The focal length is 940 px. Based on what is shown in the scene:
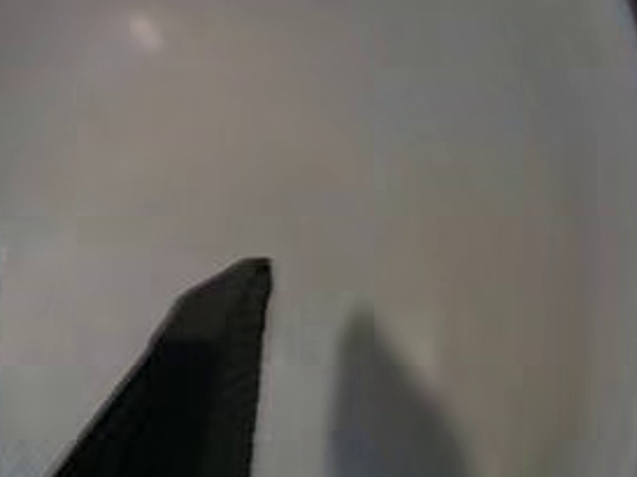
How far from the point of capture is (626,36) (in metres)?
0.079

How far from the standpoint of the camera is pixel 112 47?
6.24 inches

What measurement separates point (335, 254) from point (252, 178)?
0.067ft

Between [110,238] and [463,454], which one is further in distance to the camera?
[110,238]

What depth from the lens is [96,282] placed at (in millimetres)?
157

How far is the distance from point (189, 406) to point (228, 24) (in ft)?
0.264

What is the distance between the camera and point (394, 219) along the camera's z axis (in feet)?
0.414

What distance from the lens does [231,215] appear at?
5.73 inches

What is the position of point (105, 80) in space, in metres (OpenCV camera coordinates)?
(-0.036, -0.027, 0.160)

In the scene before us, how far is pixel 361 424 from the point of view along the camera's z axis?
4.91 inches

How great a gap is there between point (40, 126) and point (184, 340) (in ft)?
0.291

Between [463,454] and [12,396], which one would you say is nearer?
[463,454]

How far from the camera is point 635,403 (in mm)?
74

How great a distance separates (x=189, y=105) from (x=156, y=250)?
2.4 centimetres

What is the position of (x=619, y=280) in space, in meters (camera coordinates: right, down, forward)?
(0.026, 0.004, 0.078)

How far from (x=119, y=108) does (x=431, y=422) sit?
3.05 inches

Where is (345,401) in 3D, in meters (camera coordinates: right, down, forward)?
(0.004, 0.022, 0.127)

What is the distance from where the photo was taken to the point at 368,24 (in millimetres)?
127

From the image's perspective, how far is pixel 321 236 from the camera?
0.135 m
